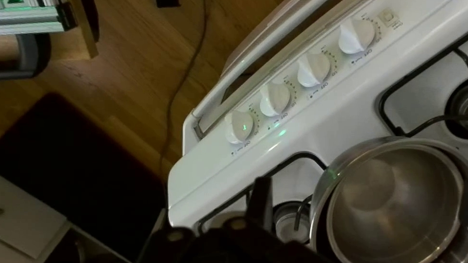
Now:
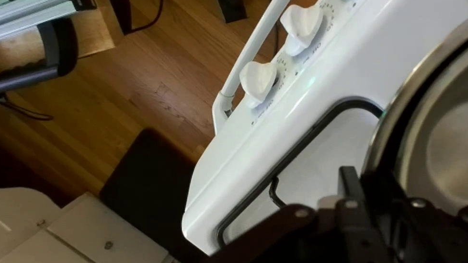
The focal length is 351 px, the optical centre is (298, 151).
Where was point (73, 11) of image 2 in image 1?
[60, 30]
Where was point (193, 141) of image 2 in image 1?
[106, 110]
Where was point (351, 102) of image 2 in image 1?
[304, 154]
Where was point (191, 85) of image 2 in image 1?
[108, 56]
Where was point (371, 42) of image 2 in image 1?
[320, 126]
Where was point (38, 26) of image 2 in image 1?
[17, 35]
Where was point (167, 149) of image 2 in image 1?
[75, 117]
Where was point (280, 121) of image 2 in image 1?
[257, 160]
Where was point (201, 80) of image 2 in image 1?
[121, 53]
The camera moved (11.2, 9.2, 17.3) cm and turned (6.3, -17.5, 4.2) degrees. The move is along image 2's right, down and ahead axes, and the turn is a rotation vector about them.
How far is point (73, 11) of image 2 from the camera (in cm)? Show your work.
In image 1: (60, 30)
Lens distortion: small
Without the rotation = (60, 30) rotated by (-6.3, 17.5, -4.2) degrees = (192, 96)
Parallax in x = 192 − 73 = 119 px
Pixels from centre = 192 − 298 = -106 px
Depth = (focal length × move right − pixels from centre × move ahead) / parallax = (351 × 11.2 − (-106) × 17.3) / 119 = (3931.2 − (-1833.8)) / 119 = 5765 / 119 = 48.4 cm
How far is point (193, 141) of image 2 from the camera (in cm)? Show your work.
In image 1: (106, 110)
Lens distortion: small
Without the rotation = (106, 110) rotated by (-6.3, 17.5, -4.2) degrees = (228, 160)
Parallax in x = 228 − 193 = 35 px
Pixels from centre = 228 − 298 = -70 px
Depth = (focal length × move right − pixels from centre × move ahead) / parallax = (351 × 11.2 − (-70) × 17.3) / 35 = (3931.2 − (-1211)) / 35 = 5142.2 / 35 = 146.9 cm
